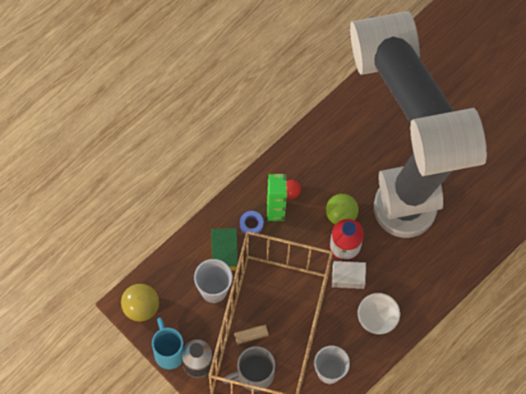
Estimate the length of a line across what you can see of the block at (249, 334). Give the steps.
True size: about 6.9 cm
Edges: (236, 338), (266, 330)
Apparent size = sqrt((266 - 236)^2 + (338 - 330)^2) = 31 px
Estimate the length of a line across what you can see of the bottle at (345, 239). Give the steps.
True size: about 6.6 cm
Edges: (331, 236), (360, 243)
Apparent size = sqrt((360 - 331)^2 + (243 - 236)^2) = 30 px
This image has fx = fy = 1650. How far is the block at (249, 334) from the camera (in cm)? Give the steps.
Depth = focal length * true size / apparent size = 1650 * 6.9 / 31 = 367.3 cm
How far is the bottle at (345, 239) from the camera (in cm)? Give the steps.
Depth = focal length * true size / apparent size = 1650 * 6.6 / 30 = 363.0 cm
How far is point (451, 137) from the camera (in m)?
3.03
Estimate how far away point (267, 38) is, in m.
4.74
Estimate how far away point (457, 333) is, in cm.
448.2
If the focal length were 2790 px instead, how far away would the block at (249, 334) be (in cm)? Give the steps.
Depth = focal length * true size / apparent size = 2790 * 6.9 / 31 = 621.0 cm
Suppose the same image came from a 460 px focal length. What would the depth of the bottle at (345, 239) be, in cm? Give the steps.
Depth = focal length * true size / apparent size = 460 * 6.6 / 30 = 101.2 cm
